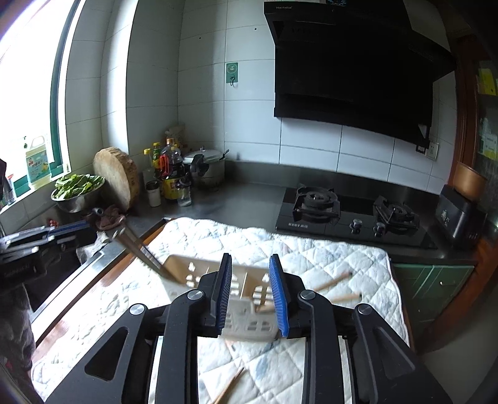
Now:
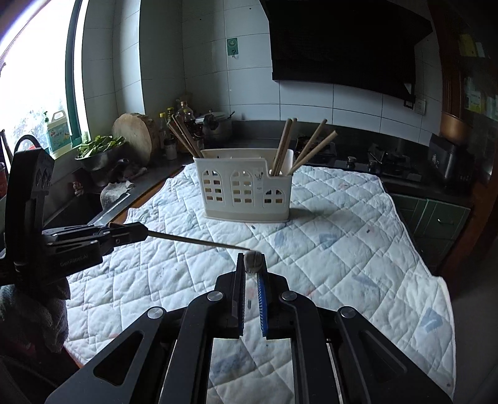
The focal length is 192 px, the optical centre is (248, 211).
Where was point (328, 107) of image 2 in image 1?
[334, 152]
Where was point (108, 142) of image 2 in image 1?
[84, 184]
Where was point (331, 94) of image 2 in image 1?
[339, 136]
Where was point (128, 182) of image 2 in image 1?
[103, 236]
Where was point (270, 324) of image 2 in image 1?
on the gripper
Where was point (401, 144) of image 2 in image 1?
[409, 193]
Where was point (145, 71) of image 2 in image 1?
[132, 97]
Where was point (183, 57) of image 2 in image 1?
[177, 81]
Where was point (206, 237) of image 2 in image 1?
hidden
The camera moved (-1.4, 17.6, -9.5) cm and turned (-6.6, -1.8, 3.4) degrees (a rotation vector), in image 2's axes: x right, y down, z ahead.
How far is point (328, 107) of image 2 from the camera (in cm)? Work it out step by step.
Match in image 1: (334, 152)
Lens distortion: too large to triangulate
Estimated depth ≈ 95.9 cm
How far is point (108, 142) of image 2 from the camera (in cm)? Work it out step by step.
Match in image 1: (84, 184)
Lens distortion: too large to triangulate
Estimated depth ≈ 65.7 cm
